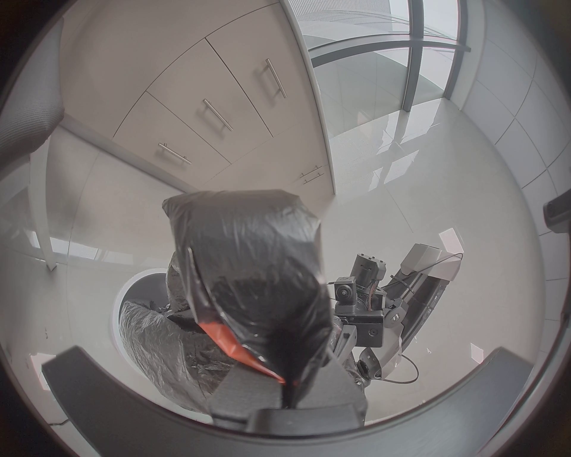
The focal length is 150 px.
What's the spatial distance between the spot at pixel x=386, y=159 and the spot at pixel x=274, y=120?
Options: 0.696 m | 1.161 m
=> 1.161 m
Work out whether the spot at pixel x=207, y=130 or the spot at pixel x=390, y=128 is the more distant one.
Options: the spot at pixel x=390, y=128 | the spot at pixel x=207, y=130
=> the spot at pixel x=390, y=128
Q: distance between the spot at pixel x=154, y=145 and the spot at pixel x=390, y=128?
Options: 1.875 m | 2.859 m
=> 1.875 m
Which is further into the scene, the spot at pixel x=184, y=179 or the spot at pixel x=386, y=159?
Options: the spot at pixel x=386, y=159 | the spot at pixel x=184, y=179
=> the spot at pixel x=386, y=159
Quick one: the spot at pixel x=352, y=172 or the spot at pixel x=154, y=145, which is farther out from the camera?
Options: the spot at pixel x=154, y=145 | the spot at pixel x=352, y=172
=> the spot at pixel x=352, y=172
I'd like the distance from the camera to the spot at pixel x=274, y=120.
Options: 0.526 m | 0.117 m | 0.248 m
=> 0.526 m
